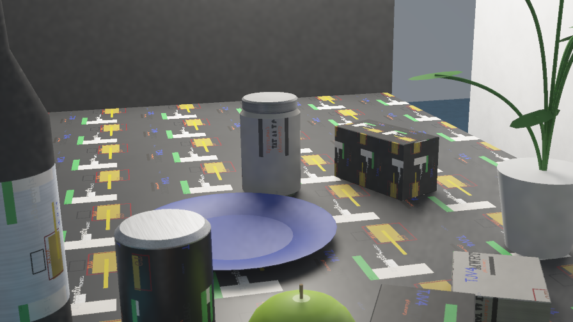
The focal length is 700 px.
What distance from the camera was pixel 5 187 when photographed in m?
0.49

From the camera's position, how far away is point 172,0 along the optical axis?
1.41 metres

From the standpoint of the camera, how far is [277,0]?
1.46 metres

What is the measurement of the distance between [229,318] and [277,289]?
0.07 metres

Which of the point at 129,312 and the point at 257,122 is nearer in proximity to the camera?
the point at 129,312

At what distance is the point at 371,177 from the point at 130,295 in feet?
1.65

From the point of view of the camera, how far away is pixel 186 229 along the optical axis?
1.550 feet

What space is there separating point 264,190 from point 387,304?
46.2 centimetres

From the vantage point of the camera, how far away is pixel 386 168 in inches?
35.04

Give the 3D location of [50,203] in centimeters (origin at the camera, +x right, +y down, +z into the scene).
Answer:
(-17.5, 3.1, 51.7)

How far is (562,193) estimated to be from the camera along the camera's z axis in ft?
2.21

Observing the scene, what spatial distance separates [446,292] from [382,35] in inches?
45.19

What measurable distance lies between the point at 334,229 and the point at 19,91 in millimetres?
374

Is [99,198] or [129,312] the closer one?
[129,312]

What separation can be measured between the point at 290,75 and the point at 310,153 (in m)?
0.45

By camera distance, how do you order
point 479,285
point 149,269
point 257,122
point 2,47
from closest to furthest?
point 149,269 → point 2,47 → point 479,285 → point 257,122

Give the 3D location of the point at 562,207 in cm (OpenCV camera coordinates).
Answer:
(26.9, 4.5, 68.2)

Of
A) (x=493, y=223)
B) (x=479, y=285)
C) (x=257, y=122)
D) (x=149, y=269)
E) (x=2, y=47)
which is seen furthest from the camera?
(x=257, y=122)

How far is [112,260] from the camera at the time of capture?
71.9cm

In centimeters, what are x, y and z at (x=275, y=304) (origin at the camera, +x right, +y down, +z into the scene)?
(-0.7, 9.6, 46.9)

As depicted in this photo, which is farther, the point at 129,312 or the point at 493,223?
the point at 493,223

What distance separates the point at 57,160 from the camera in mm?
1079

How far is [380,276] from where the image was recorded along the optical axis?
675mm
